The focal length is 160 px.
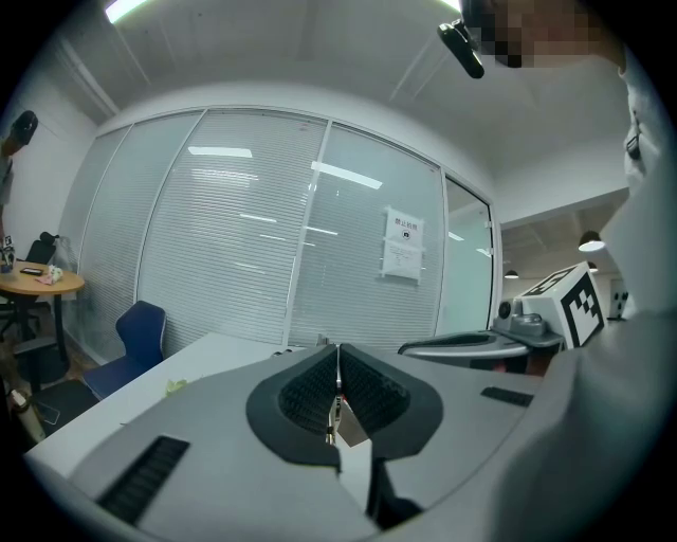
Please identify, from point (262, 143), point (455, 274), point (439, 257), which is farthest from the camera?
point (455, 274)

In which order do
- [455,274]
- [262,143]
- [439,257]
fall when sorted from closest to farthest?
[262,143], [439,257], [455,274]

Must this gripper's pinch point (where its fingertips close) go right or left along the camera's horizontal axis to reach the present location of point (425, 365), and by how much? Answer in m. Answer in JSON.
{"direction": "right", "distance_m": 0.038}

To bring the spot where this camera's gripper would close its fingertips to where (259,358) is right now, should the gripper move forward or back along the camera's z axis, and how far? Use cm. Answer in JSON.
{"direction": "forward", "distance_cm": 52.0}

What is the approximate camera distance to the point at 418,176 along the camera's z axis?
1172 millimetres

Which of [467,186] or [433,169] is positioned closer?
[433,169]

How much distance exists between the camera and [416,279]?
1.082 metres

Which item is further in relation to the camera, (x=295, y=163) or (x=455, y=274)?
(x=455, y=274)

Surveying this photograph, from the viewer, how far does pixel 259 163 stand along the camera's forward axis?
0.873 m

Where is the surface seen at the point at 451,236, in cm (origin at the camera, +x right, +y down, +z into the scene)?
(104.5, -29.5, 127.3)

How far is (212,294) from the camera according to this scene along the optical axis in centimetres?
76.1

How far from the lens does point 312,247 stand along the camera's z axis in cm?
92.6

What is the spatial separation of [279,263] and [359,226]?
0.542 m

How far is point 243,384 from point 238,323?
0.931m

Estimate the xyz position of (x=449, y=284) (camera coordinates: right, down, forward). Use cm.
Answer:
(96.8, 13.6, 121.8)

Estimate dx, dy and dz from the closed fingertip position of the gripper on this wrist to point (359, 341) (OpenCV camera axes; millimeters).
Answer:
(129, 409, 844)

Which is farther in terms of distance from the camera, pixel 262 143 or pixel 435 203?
pixel 435 203

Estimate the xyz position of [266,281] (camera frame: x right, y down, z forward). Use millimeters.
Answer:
(-397, 69, 842)

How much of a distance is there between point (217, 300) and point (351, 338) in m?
0.826

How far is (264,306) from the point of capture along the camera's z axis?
830mm

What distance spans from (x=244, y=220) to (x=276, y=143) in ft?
2.010

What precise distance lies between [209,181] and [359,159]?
1.044 metres

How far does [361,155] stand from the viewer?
41.49 inches

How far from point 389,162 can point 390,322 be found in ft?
4.004

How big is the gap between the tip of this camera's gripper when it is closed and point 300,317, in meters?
0.835

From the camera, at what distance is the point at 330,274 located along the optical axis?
0.941m

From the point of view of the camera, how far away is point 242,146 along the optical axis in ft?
2.787
